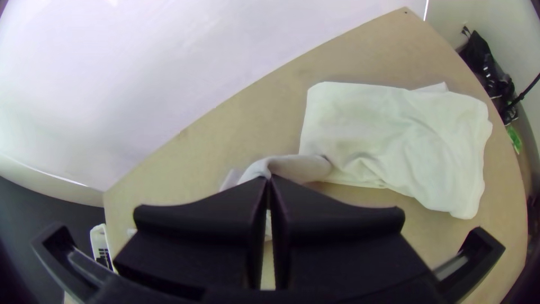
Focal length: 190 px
point (406,229) z-depth = 197 mm
point (293,48) z-depth = 474 mm
point (342,59) z-depth = 323 mm
point (288,187) z-depth = 74 mm
